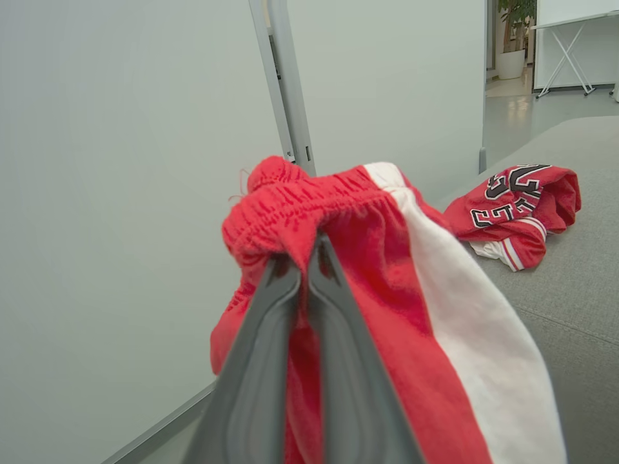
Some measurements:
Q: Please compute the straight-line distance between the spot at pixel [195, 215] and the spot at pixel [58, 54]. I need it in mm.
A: 308 millimetres
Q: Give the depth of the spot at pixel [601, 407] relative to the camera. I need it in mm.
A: 336 millimetres
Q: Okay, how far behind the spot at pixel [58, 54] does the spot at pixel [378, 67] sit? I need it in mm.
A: 404 millimetres
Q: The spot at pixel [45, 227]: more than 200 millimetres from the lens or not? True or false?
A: true
